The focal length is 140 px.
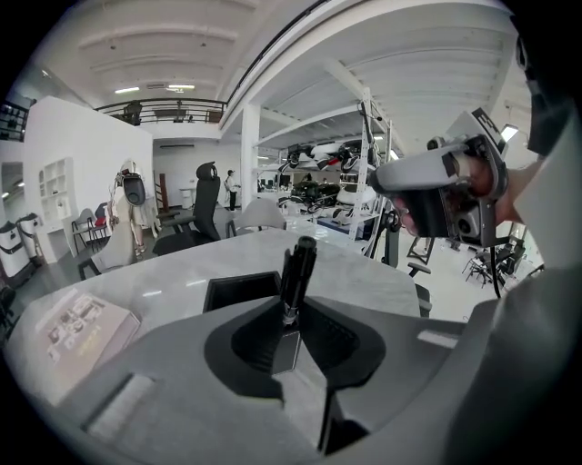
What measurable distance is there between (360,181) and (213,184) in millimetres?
1209

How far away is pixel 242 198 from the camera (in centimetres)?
253.8

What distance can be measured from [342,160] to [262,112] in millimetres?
2899

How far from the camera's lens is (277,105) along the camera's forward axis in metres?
2.424

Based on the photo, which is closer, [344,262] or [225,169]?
[344,262]

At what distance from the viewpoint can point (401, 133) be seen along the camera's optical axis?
2.631 metres

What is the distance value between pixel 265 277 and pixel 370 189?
1299 millimetres

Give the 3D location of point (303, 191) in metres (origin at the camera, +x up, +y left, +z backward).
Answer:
(0.426, -0.146, -1.480)

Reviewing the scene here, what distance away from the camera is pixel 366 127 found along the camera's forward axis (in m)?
0.734

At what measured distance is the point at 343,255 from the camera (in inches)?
18.68

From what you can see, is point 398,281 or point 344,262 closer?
point 398,281

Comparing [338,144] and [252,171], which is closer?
[338,144]

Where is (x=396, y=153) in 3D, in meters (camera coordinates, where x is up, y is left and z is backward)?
(2.809, -3.961, -3.926)

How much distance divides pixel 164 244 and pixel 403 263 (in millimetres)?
3582

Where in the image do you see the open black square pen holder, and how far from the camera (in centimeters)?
(237, 289), 15.9 centimeters

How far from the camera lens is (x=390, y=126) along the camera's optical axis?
1.008 m

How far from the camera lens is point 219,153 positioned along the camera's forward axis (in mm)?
4516

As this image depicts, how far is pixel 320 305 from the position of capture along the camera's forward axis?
0.083 m

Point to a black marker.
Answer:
(297, 272)
